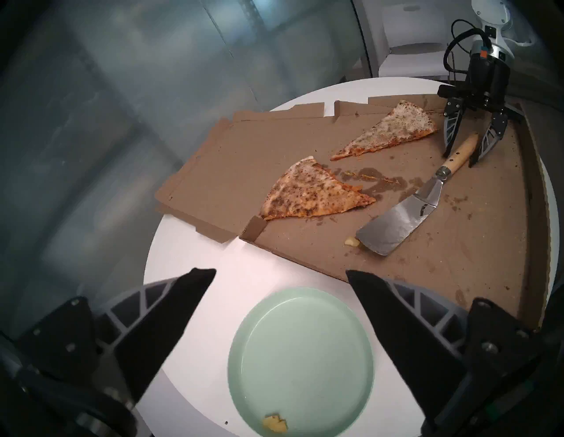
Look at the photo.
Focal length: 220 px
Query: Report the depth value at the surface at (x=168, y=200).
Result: Around 0.676 m.
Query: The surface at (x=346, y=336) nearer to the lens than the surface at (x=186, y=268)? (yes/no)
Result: Yes.
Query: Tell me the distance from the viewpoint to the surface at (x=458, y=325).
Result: Around 0.057 m.
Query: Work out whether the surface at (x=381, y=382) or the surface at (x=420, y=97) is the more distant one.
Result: The surface at (x=420, y=97).
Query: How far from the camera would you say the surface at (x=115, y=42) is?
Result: Around 0.506 m.
